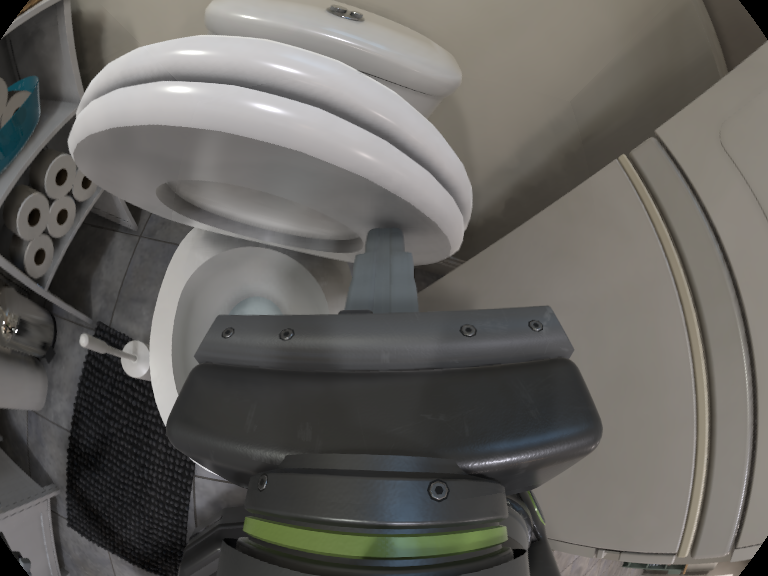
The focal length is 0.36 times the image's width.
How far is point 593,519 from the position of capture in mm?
212

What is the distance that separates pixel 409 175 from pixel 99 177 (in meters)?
0.23

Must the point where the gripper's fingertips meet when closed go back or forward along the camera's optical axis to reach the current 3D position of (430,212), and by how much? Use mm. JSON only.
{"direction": "back", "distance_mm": 43}

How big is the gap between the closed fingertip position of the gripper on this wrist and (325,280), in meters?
0.35

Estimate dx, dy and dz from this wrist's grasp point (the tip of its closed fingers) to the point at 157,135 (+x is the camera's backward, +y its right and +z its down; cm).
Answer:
(9.8, -8.2, -2.8)

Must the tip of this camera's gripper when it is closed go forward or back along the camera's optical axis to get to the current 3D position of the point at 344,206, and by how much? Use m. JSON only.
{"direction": "back", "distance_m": 0.029}

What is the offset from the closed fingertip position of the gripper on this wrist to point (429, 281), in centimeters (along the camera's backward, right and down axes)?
(-96.2, 18.6, 0.0)

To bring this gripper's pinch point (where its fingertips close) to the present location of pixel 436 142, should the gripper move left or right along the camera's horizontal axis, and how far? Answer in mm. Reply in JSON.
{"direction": "right", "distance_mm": 20}

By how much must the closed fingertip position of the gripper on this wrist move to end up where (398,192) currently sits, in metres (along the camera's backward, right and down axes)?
(0.061, 0.004, -0.010)

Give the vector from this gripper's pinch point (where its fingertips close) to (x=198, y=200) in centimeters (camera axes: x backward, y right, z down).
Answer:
(-9.2, -21.3, -7.3)

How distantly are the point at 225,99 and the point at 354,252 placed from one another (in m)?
0.27

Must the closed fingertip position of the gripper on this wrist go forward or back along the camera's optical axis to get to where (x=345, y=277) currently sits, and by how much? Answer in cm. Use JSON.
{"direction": "forward", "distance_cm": 35.3}

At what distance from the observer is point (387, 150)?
8.6 cm

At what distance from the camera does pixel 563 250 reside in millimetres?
407

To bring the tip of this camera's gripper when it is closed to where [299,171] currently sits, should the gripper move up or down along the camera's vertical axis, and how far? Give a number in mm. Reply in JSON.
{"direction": "up", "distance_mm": 17}

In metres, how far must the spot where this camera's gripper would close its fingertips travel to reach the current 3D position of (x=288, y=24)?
0.26

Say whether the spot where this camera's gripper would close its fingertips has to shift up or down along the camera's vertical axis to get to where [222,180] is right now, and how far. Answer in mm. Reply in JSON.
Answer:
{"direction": "up", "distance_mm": 27}

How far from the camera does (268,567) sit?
22 millimetres

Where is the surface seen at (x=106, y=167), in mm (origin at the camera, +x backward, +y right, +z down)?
(-94, -169, -73)

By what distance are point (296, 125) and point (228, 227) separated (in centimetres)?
35.5
